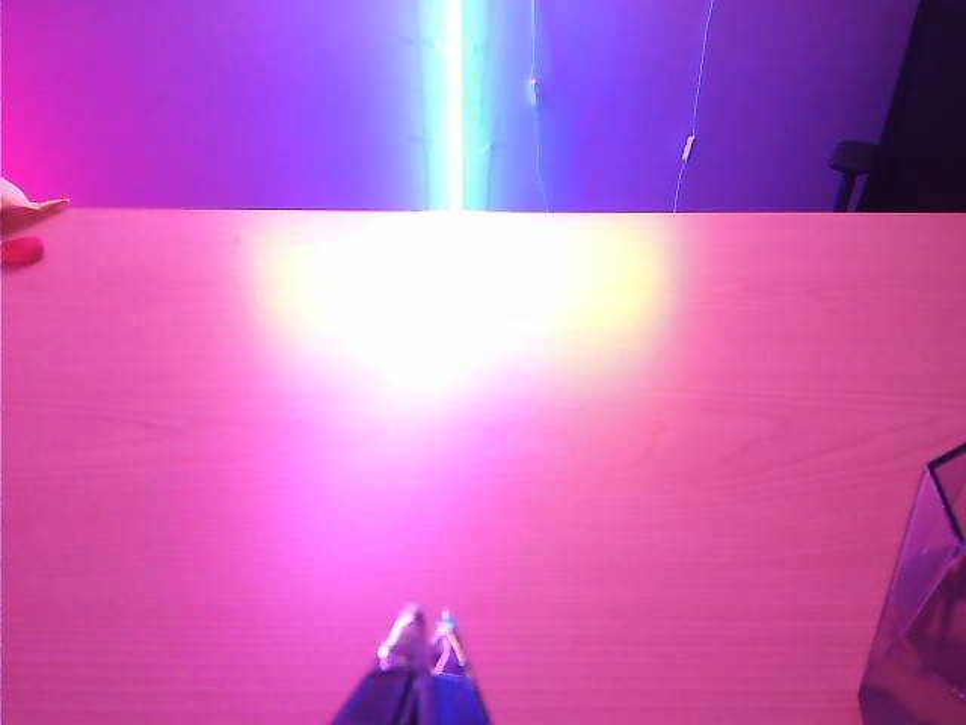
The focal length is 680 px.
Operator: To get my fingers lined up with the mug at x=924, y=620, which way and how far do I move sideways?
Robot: 0.128 meters to the right or so.
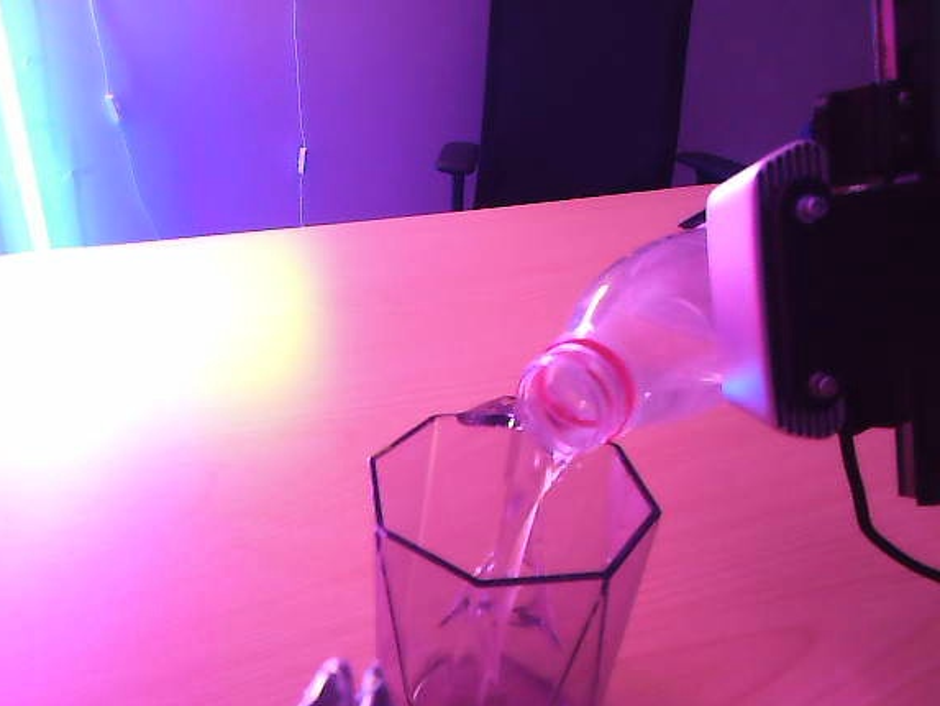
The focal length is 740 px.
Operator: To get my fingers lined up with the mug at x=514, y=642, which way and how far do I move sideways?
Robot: 0.030 meters to the right or so.
